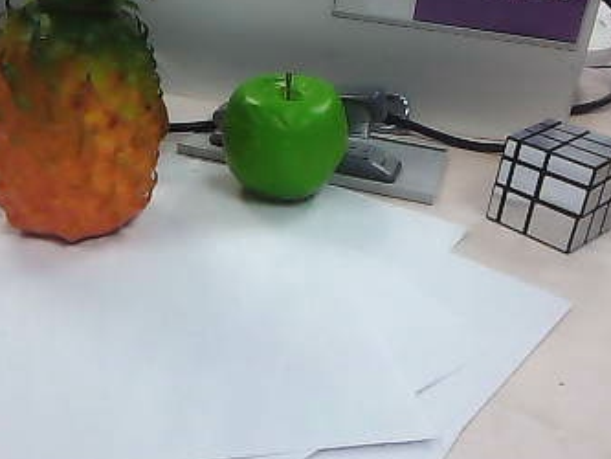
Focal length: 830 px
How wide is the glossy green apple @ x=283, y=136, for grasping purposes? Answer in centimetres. 7.5
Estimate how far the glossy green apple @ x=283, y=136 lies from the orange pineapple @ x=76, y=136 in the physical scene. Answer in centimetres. 12.7
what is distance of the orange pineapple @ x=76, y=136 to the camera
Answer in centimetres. 42.7
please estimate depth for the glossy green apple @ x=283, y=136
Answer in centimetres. 49.3
